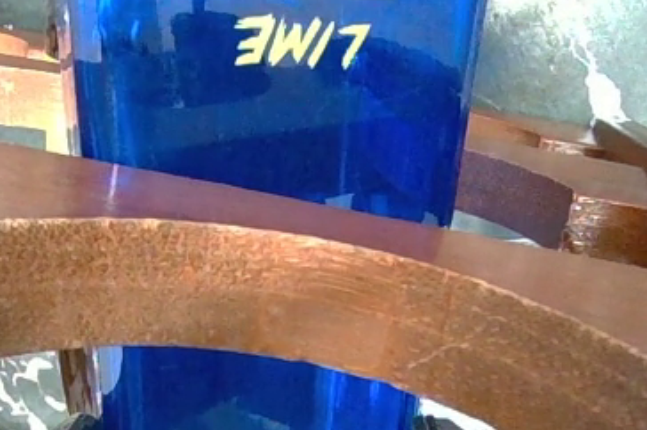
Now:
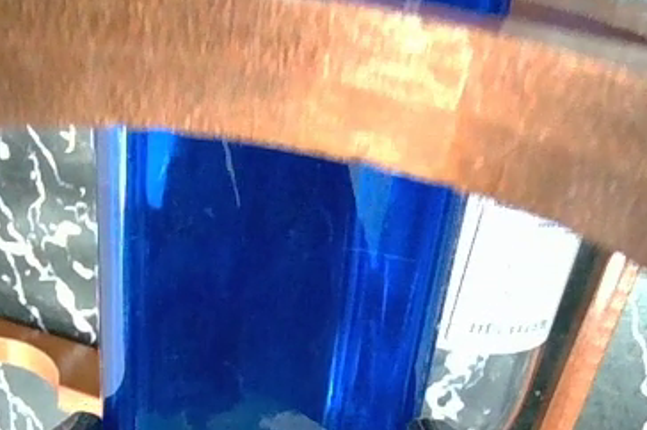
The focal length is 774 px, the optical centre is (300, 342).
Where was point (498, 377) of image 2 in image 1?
out of view
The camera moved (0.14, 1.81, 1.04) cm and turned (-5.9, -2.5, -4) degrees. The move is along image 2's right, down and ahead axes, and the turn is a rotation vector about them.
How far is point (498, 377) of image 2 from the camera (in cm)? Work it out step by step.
Match in image 1: out of view, so can't triangulate
Depth ≈ 27.6 cm
